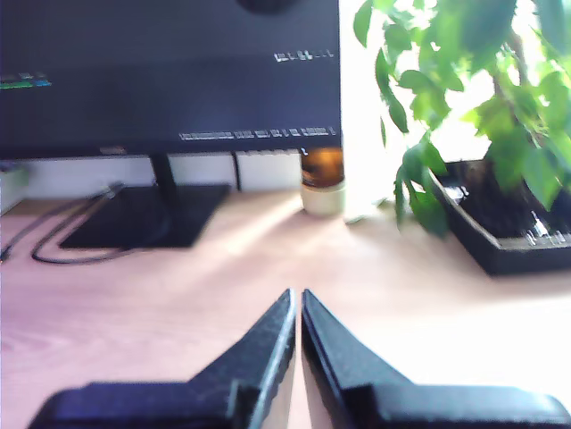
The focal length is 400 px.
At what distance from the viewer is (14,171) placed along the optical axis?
24.57 inches

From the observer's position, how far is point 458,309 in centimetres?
35.6

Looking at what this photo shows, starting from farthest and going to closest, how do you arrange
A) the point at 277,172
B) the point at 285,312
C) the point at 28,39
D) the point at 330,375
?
the point at 277,172, the point at 28,39, the point at 285,312, the point at 330,375

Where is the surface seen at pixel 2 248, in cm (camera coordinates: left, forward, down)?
(37.4, 52.4, 4.1)

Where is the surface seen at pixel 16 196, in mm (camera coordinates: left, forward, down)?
(440, 649, -33)

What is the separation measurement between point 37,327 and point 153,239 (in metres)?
0.16

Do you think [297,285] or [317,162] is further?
[317,162]

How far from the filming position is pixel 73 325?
0.38 metres

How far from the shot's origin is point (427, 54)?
1.371 ft

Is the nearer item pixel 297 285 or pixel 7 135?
pixel 297 285

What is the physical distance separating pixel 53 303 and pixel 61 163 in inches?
12.23

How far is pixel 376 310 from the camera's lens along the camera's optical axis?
36.4 centimetres

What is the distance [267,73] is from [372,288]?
0.24m

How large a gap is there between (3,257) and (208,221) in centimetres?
25.4

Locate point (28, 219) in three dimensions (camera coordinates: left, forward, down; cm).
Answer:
(38.5, 59.6, 0.4)

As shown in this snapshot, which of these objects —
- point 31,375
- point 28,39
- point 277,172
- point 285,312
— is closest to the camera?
point 285,312

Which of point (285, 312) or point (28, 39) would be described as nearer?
point (285, 312)

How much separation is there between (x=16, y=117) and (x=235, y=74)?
0.28 metres

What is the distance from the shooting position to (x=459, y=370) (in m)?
0.30

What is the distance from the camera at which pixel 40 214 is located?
23.84 inches

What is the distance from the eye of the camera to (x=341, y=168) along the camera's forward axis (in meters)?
0.51

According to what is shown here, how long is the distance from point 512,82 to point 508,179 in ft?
0.31

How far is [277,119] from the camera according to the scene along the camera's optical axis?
446 mm
